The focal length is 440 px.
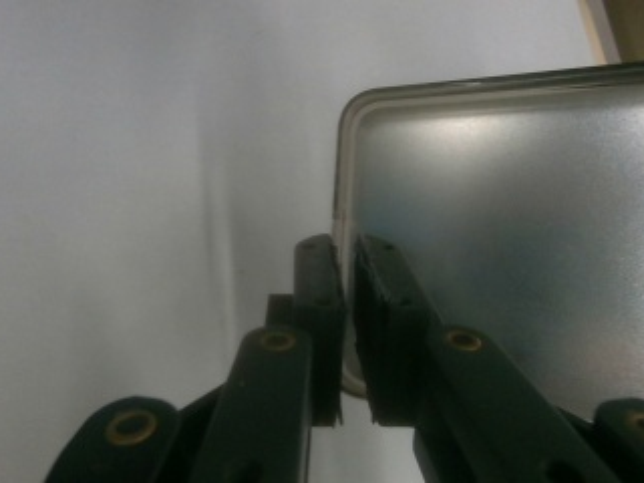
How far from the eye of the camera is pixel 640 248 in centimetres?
9.8

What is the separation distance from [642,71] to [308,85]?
0.416ft

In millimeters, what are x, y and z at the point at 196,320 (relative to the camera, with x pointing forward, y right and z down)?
(135, -39, 25)

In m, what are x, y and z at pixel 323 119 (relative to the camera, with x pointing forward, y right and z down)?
(0.189, 0.000, -0.053)

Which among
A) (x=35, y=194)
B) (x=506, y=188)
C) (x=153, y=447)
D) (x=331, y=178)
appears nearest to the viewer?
(x=153, y=447)

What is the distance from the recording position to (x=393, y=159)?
9.7 centimetres

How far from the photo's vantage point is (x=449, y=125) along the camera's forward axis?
9.5 centimetres

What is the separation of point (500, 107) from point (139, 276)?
0.11m

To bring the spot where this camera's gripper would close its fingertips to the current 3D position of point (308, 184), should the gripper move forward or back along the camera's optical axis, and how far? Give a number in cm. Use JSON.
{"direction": "forward", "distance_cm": 6.2}

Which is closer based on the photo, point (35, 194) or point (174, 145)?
point (35, 194)

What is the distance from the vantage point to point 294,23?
0.19m

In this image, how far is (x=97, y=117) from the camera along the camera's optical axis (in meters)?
0.13

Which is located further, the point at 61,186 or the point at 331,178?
the point at 331,178

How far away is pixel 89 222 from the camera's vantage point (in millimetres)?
125

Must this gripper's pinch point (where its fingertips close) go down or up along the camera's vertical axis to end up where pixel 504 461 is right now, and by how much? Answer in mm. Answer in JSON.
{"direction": "down", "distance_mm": 17}

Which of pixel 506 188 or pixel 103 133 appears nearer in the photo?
pixel 506 188

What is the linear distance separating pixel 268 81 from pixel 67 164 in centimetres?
8.5

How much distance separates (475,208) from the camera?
0.10m

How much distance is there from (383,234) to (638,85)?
0.194 ft

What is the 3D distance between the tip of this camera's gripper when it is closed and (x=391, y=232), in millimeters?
19

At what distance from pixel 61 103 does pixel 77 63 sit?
0.02 metres

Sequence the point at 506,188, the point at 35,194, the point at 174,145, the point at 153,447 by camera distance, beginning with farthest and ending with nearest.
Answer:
the point at 174,145, the point at 35,194, the point at 506,188, the point at 153,447

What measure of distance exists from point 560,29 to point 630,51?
149.0 cm

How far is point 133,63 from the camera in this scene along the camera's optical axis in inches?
5.75

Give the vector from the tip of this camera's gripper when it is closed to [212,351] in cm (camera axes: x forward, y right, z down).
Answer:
(2.3, -3.9, 2.8)

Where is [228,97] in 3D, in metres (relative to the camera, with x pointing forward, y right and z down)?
(0.164, -0.035, -0.054)

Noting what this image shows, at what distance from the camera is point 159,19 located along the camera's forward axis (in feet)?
0.51
